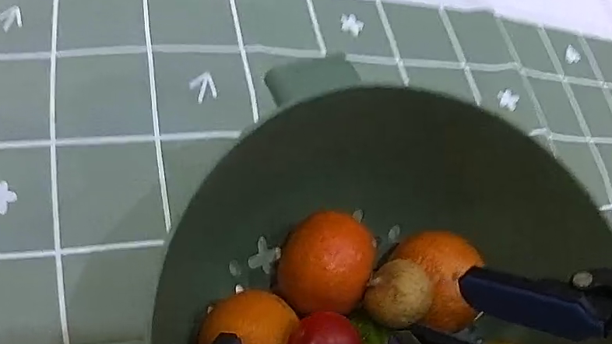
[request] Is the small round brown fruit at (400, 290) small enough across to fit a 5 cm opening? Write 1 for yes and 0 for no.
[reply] 1
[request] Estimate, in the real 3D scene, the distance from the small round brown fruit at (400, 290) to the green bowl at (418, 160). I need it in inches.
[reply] 2.3
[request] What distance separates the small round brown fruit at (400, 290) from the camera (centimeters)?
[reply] 21.4
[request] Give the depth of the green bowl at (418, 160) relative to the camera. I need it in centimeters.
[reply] 23.9
